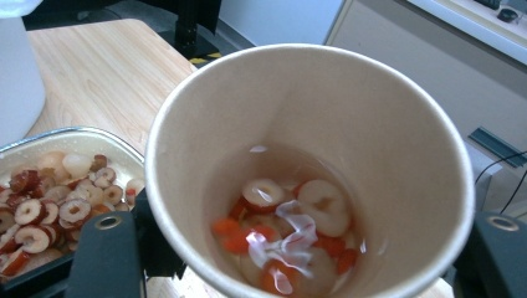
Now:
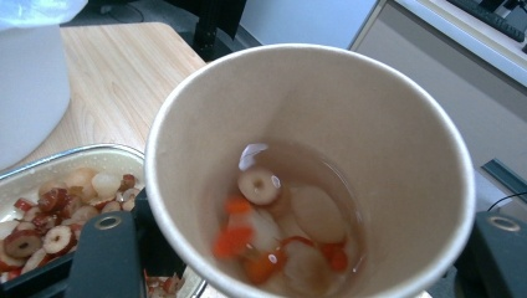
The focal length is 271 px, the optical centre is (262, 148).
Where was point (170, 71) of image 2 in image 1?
[146, 65]
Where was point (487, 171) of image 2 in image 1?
[474, 140]
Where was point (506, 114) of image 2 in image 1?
[487, 82]
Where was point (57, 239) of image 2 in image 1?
[28, 211]
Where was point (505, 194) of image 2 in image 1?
[492, 160]
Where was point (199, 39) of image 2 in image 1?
[181, 37]
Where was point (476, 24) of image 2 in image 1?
out of view
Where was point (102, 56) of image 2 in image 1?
[76, 55]
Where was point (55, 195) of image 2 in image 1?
[25, 176]
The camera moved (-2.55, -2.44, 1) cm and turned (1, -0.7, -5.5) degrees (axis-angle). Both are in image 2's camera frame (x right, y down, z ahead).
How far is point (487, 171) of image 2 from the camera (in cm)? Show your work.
In image 1: (474, 140)
Lens distortion: small
Corrected for the turn = (474, 140) rotated by (-1, 0.7, 5.5) degrees = (479, 165)
Disparity in x = 479 - 487 = -8 px, too small to triangulate
Depth by eye ~ 112.2 cm
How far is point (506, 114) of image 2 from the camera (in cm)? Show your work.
In image 1: (487, 82)
Lens distortion: small
Corrected for the turn = (487, 82) rotated by (-1, 0.7, 5.5) degrees = (497, 108)
Disparity in x = 497 - 506 = -9 px, too small to triangulate
Depth by eye ~ 103.6 cm
